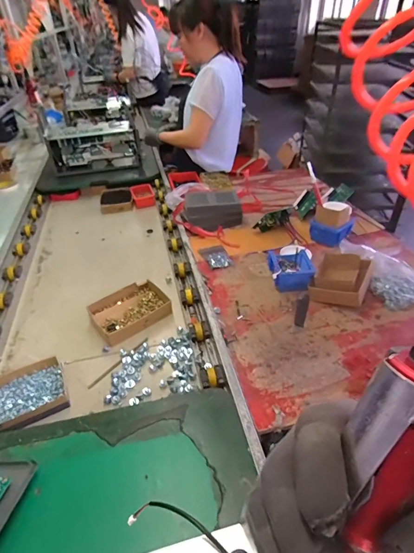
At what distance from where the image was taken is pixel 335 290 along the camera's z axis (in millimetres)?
914

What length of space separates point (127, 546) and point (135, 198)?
1.378 metres

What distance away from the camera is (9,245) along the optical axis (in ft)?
4.120

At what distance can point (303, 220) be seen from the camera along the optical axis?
1.365 m

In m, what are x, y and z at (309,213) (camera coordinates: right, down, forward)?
(0.408, -0.251, 1.356)

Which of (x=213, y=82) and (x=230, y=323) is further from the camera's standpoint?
(x=213, y=82)

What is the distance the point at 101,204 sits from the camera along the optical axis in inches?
62.86

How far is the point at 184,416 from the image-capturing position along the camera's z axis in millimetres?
679

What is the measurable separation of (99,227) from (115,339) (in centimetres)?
73.0

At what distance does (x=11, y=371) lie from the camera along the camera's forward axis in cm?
85.3

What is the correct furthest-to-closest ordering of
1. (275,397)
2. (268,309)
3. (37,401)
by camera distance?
(268,309)
(37,401)
(275,397)

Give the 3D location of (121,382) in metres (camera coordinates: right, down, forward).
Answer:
(-0.211, 0.261, 0.841)

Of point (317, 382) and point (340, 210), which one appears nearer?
point (317, 382)

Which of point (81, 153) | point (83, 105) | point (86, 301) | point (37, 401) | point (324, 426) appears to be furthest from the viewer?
point (83, 105)

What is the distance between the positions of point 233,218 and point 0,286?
2.747ft

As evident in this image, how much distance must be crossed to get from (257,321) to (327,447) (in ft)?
2.521

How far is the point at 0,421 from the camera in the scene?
0.764 metres

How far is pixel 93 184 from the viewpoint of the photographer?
1.766 metres

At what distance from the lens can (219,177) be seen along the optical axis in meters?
1.614

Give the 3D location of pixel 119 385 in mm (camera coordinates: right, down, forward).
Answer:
(-216, 266, 836)

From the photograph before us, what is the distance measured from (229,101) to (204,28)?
291 mm

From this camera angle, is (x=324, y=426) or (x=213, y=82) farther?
(x=213, y=82)

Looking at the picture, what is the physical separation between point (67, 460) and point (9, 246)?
35.41 inches
